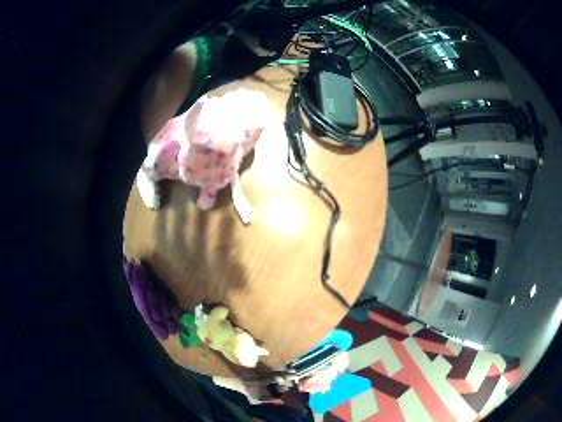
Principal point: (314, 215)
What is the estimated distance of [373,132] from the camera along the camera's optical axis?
20.3 centimetres

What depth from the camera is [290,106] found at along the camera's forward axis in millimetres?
155

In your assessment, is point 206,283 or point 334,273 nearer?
point 206,283

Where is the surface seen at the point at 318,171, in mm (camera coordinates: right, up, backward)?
(6, 65, -191)

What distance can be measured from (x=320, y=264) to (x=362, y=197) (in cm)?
13.7

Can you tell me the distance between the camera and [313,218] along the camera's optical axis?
191 mm

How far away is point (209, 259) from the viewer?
5.34 inches

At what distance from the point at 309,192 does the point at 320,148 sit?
0.072 m

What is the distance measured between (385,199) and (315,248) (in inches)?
7.32

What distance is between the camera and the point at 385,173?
0.259 m

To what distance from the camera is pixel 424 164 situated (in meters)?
2.742

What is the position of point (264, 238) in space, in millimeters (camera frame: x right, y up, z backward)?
(-64, -29, -163)

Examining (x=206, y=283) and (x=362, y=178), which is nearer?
(x=206, y=283)

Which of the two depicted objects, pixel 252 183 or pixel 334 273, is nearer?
pixel 252 183

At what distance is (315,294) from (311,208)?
14.2 cm

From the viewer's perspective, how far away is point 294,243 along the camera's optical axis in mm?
181

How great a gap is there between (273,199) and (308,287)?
144mm

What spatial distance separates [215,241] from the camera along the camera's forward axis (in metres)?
0.139

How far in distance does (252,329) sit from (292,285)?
10.7 cm

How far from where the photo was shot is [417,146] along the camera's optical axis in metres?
0.333

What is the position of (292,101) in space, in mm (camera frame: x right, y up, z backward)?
(-33, 168, -153)
